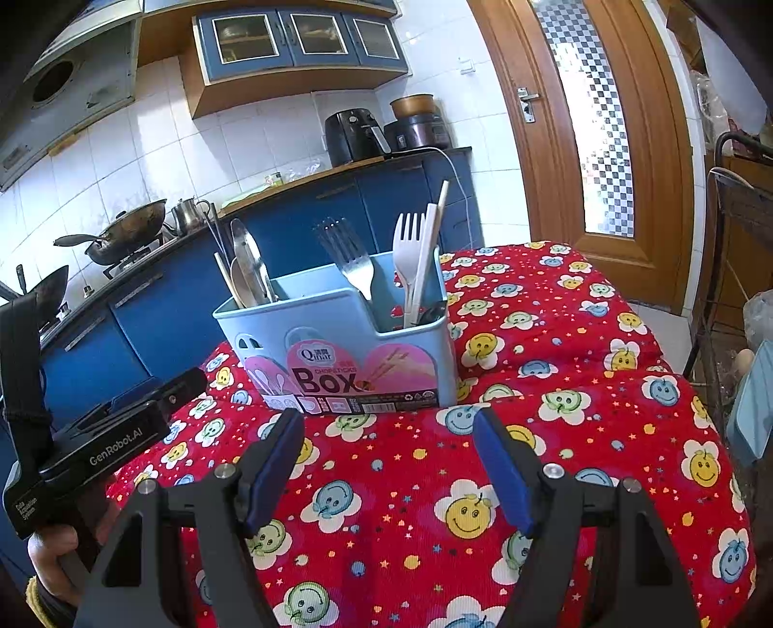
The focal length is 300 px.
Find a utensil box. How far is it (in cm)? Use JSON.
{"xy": [318, 351], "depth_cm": 21.1}
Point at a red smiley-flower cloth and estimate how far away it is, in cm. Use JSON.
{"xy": [387, 528], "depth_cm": 14.6}
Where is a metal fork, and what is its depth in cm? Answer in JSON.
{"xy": [347, 251], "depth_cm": 22.9}
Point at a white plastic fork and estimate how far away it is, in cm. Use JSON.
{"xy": [406, 243], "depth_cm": 22.0}
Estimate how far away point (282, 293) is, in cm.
26.8
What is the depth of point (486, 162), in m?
1.28
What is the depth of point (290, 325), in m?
0.20
